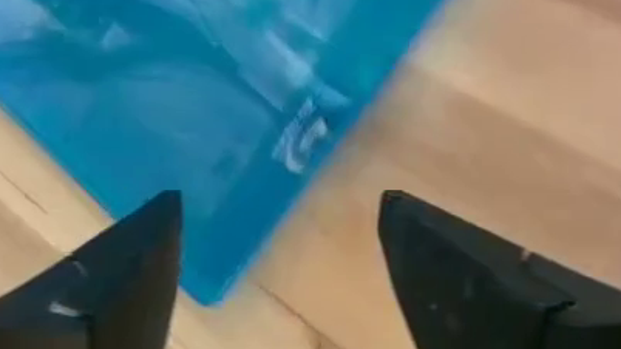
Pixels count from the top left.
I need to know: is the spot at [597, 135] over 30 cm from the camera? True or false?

False

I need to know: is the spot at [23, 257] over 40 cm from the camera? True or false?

False

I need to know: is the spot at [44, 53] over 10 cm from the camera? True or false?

True

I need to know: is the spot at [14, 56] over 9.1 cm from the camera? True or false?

True

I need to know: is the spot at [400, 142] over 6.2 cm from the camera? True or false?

True

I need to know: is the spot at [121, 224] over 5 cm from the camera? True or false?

True

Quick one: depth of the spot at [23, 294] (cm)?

6.1 cm

